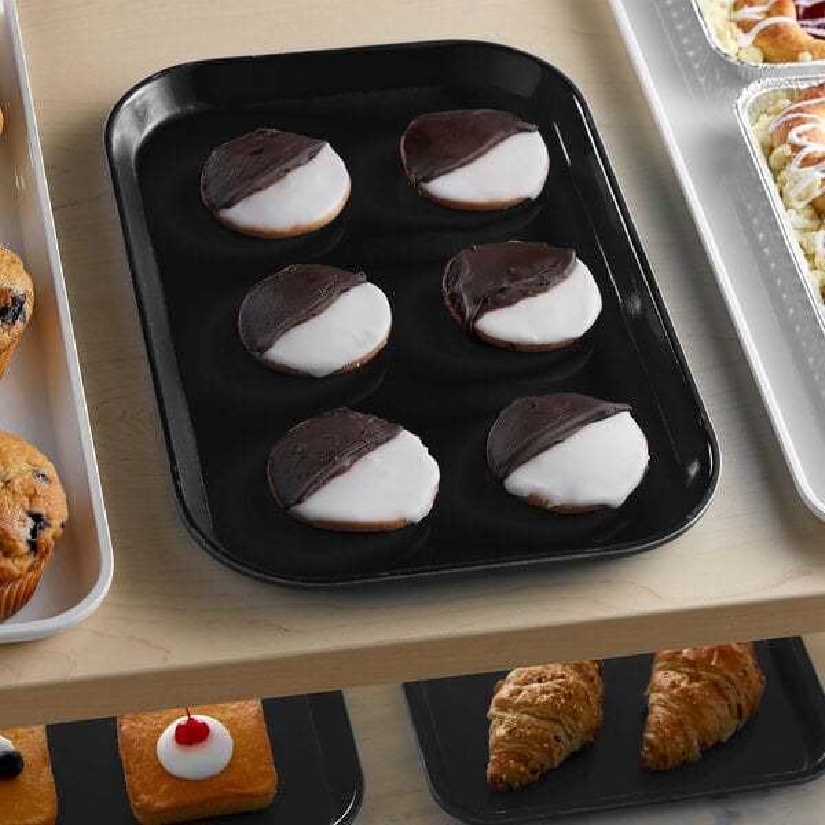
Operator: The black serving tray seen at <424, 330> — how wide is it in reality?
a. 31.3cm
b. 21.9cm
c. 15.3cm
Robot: a.
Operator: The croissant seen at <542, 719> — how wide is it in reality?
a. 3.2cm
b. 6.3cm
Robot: b.
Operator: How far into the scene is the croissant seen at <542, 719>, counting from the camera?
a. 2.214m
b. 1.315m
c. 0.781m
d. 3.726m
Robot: b.
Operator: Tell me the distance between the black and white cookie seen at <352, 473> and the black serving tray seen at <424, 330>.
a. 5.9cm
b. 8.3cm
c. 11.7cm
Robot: c.
